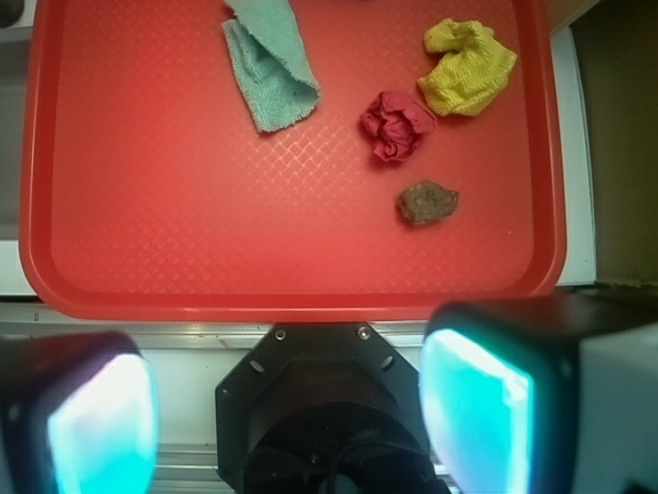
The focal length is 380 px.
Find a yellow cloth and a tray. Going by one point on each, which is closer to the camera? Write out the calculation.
Yellow cloth: at (468, 66), depth ≈ 25.7 cm
Tray: at (173, 230), depth ≈ 28.5 cm
Compare the depths: 25.7 < 28.5
Closer to the camera: yellow cloth
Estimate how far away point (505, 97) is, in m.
0.300
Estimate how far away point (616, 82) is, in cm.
27.3
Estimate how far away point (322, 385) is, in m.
0.212
